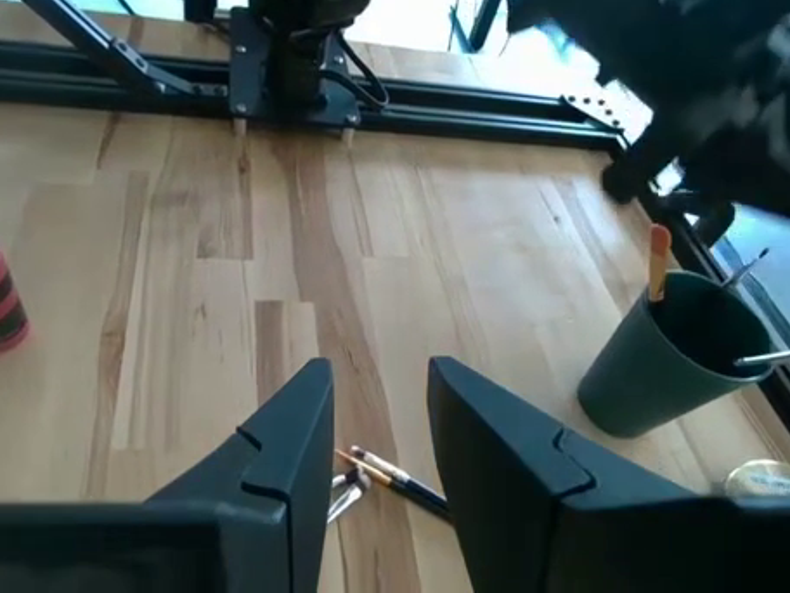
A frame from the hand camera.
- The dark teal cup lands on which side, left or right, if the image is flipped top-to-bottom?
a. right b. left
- a
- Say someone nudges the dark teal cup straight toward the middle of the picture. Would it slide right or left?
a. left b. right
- a
